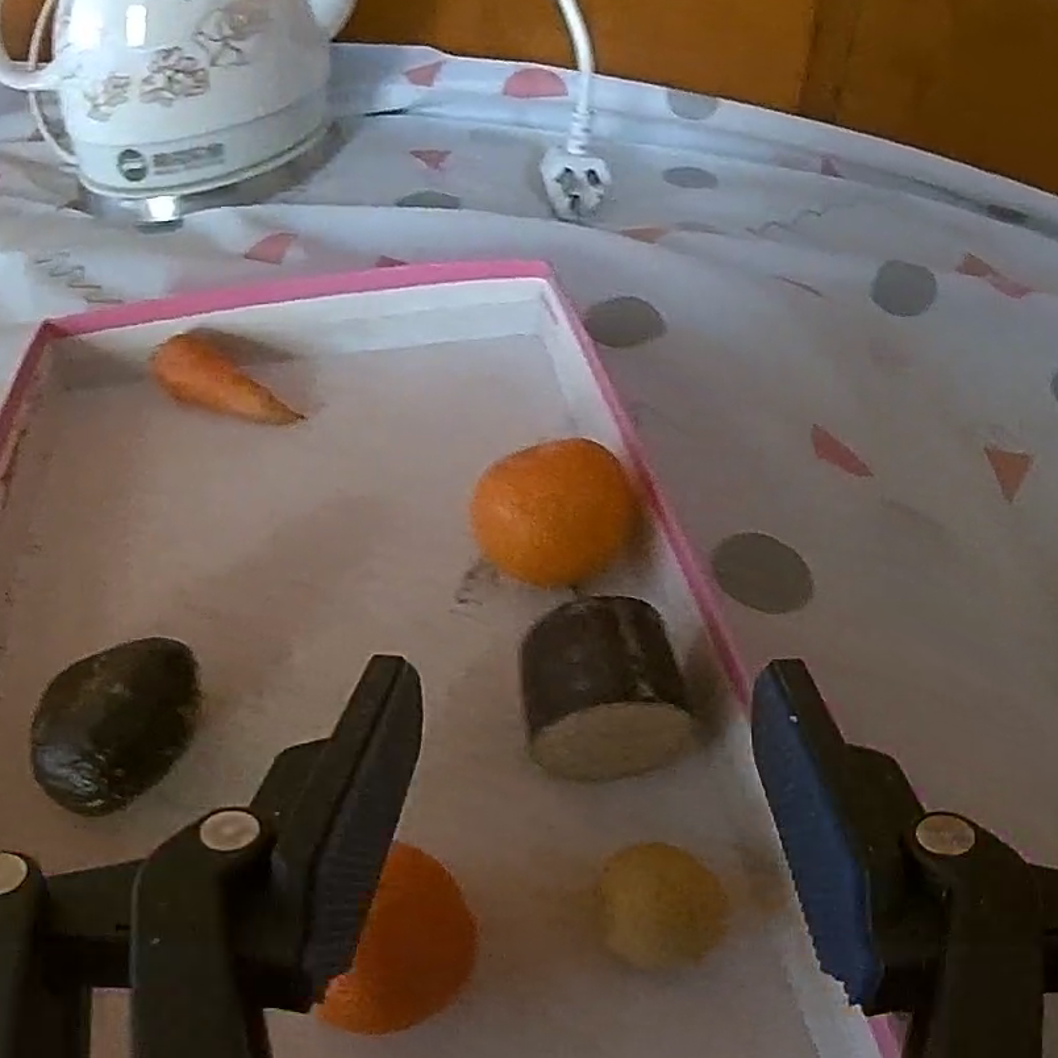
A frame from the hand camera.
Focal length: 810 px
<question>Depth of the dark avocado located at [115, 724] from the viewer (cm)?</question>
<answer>13.8 centimetres.</answer>
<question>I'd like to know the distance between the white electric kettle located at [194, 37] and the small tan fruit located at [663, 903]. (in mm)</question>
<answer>372 millimetres.</answer>
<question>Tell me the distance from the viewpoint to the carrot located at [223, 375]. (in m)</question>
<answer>0.244 metres.</answer>
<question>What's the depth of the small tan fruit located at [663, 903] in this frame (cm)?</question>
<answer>13.5 centimetres.</answer>
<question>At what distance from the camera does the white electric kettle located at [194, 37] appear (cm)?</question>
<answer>29.8 centimetres.</answer>
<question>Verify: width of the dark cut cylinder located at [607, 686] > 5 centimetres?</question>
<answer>Nope.</answer>
